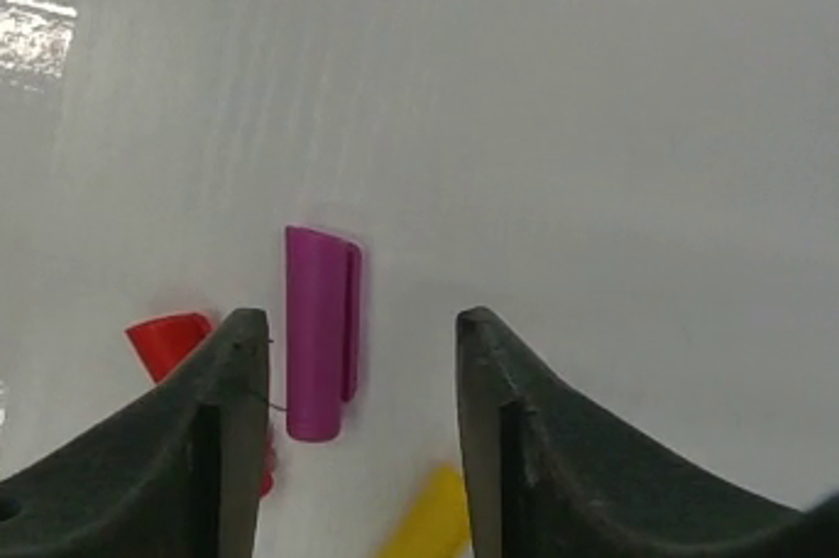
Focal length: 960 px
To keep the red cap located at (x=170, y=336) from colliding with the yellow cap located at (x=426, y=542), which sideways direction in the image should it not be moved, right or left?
right

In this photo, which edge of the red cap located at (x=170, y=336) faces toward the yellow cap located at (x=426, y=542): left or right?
right

